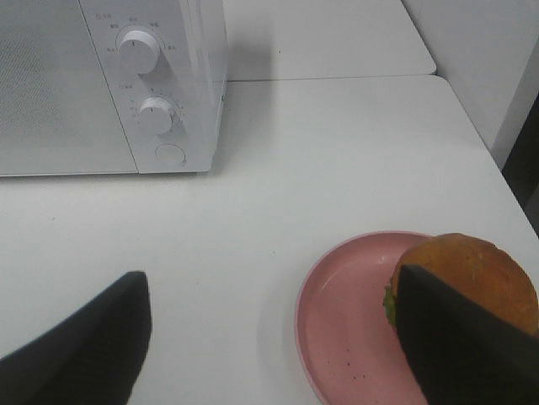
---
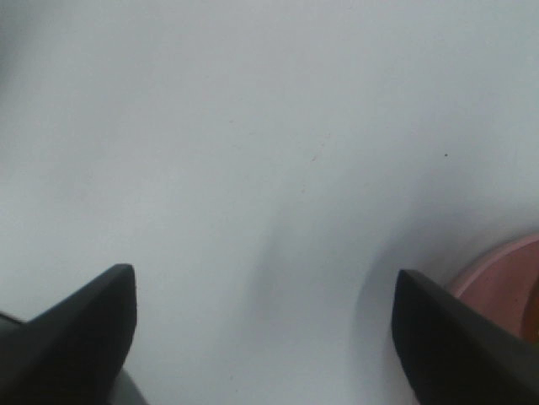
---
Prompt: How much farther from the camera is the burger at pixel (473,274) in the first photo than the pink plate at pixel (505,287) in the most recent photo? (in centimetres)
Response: 4.6 centimeters

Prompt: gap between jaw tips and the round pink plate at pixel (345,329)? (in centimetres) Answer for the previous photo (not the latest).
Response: 28.6 centimeters

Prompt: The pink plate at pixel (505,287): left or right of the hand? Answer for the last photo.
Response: right

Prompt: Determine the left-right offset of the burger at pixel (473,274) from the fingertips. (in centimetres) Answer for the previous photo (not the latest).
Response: 14.4 centimeters to the right

